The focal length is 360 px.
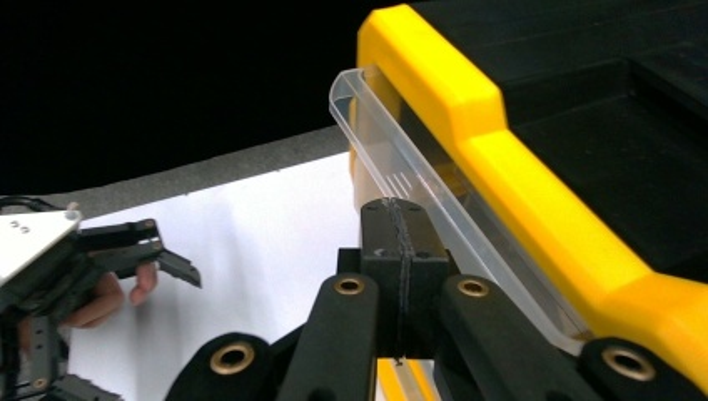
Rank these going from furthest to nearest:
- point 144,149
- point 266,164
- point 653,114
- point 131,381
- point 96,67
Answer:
point 266,164 → point 144,149 → point 96,67 → point 131,381 → point 653,114

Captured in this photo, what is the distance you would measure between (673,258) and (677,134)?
4.6cm

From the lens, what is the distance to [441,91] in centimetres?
10.2

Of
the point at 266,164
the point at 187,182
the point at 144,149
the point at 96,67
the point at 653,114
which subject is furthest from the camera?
the point at 266,164

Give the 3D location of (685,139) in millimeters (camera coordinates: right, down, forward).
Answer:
(92, -17, 100)

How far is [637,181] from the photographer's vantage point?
3.54 inches

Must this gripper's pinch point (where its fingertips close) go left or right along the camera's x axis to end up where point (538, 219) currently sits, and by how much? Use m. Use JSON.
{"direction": "right", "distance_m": 0.033}

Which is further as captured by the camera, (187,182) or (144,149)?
(187,182)

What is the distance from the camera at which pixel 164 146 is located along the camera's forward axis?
43.57 inches

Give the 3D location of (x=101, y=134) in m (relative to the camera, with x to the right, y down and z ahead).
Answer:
(-0.698, -0.181, 0.995)

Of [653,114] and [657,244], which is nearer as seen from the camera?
[657,244]

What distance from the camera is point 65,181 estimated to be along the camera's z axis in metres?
1.09

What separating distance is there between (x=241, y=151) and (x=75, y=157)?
49.8cm

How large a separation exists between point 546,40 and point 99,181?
133.7cm

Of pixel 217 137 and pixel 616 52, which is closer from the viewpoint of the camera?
pixel 616 52

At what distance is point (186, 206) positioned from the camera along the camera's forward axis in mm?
465

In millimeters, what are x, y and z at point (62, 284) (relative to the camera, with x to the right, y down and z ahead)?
(-202, 59, 250)

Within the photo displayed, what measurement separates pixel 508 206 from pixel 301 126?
1.20 meters

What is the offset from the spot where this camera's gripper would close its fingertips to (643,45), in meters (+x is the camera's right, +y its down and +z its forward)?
(0.084, -0.056, 0.003)

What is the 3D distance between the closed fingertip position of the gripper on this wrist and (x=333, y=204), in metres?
0.36

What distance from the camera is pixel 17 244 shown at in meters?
0.23

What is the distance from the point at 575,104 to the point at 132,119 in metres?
1.13

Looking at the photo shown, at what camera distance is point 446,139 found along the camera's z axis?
105 mm

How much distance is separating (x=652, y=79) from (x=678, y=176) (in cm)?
3.6

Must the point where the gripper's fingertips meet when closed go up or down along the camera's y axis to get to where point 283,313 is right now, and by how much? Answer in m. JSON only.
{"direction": "down", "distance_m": 0.113}

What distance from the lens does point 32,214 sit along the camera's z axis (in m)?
0.23

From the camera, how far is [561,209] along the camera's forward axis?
0.274ft
